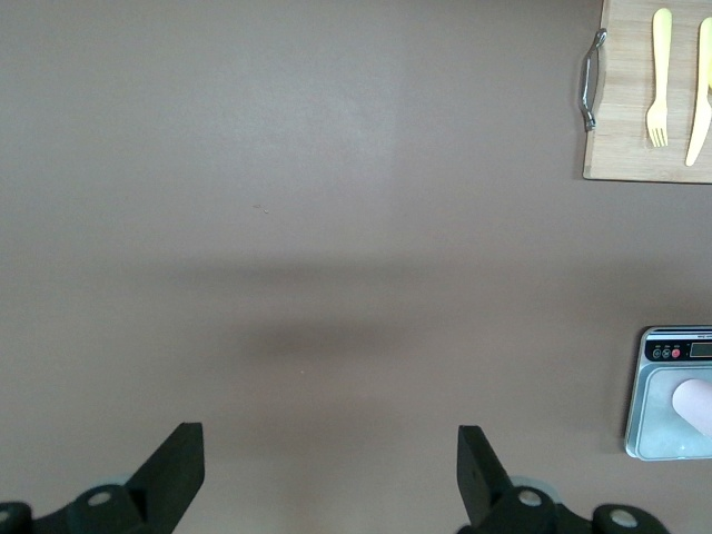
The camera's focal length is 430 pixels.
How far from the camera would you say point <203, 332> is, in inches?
21.6 inches

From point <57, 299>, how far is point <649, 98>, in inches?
30.6 inches

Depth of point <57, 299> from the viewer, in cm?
52.2 centimeters

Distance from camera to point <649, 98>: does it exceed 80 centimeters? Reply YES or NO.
NO

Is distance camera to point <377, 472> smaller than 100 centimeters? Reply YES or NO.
YES

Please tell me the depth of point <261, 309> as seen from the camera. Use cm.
55.1 centimeters

